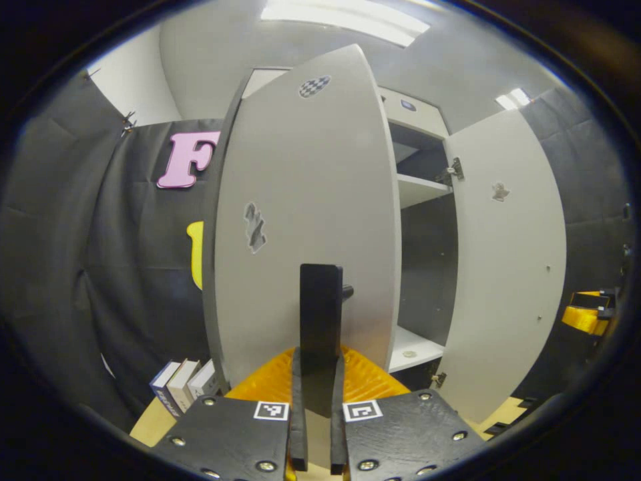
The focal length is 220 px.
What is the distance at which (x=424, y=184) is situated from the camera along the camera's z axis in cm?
35.6

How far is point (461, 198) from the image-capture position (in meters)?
0.37

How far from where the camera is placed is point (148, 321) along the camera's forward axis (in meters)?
0.55

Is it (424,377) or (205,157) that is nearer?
(424,377)

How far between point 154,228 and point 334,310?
0.74 meters

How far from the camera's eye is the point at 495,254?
289mm

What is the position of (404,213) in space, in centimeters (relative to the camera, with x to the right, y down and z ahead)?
(23.6, -8.6, 55.9)

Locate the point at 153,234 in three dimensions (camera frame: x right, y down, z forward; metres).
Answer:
(-0.572, -0.025, 0.573)

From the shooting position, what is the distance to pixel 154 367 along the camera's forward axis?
52.5 centimetres

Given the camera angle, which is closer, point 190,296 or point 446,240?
point 446,240

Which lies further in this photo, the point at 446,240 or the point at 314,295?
the point at 446,240

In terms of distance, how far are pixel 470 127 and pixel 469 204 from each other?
0.623ft

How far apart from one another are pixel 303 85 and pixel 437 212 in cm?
41.2

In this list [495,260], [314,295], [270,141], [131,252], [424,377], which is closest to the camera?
[314,295]

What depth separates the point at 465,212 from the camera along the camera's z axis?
14.25 inches

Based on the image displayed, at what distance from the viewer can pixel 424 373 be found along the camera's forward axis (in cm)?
37.9

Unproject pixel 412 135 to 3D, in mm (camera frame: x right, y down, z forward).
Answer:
(207, -265, 394)

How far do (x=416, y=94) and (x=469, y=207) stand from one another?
1.089ft

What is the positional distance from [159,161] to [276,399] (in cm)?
86.8

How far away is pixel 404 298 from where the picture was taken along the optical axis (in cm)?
55.2

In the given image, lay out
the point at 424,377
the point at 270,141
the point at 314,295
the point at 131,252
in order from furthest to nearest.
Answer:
the point at 131,252, the point at 424,377, the point at 270,141, the point at 314,295

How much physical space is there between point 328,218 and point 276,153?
0.10m

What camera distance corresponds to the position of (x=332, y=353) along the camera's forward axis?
0.385 ft
